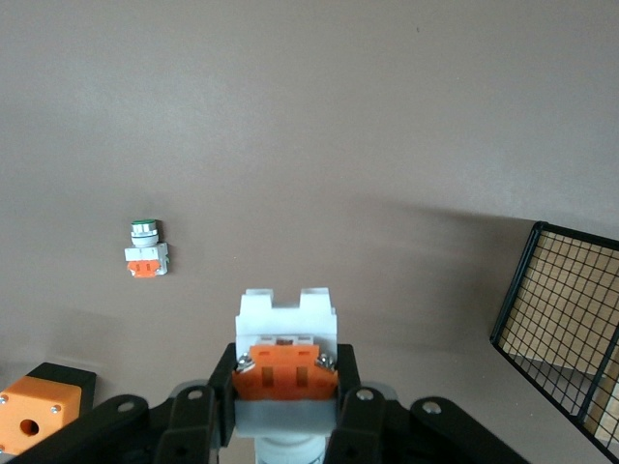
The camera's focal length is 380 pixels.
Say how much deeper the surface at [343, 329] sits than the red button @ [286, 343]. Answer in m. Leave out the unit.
0.319

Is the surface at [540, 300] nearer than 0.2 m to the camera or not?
No.

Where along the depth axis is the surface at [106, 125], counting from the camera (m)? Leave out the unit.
0.414

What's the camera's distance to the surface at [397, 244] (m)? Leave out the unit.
0.435

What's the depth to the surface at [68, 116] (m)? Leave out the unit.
0.412

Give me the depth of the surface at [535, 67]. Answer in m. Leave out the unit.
0.397

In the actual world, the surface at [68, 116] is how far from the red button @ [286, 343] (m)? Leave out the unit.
0.417

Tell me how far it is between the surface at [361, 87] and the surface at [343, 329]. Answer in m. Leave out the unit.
0.279

